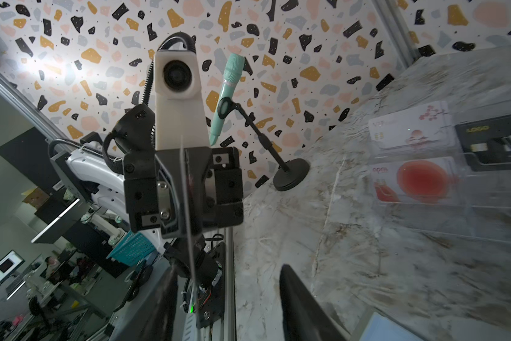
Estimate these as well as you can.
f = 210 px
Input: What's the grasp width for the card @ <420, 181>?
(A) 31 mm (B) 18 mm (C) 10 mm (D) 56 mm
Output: (D) 56 mm
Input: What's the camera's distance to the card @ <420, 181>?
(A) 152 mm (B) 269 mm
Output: (B) 269 mm
